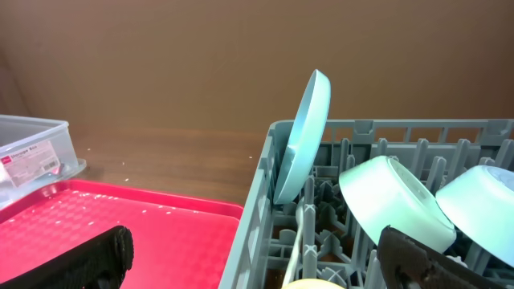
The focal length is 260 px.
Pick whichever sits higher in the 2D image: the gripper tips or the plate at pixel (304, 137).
the plate at pixel (304, 137)
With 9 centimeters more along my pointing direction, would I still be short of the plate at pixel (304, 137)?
yes
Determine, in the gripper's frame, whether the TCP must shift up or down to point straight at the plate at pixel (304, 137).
down
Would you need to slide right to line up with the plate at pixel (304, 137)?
yes
